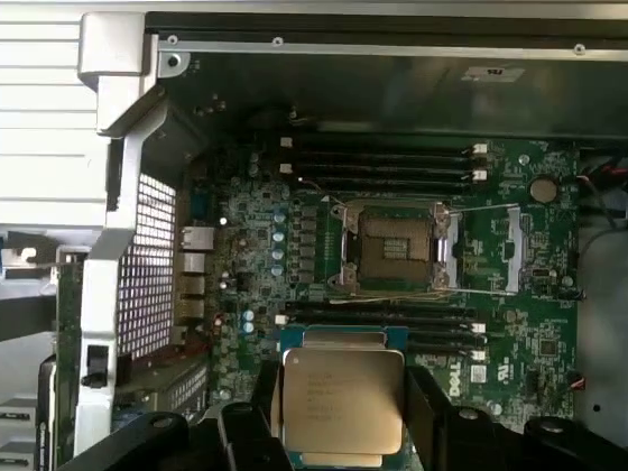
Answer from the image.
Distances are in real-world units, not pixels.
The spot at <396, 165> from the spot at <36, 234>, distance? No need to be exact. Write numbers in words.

Thirty-one centimetres

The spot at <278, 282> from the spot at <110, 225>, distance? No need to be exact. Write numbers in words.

Sixteen centimetres

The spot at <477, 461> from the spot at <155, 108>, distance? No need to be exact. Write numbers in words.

Twenty-one centimetres

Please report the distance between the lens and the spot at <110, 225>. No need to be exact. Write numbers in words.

Twenty-two centimetres

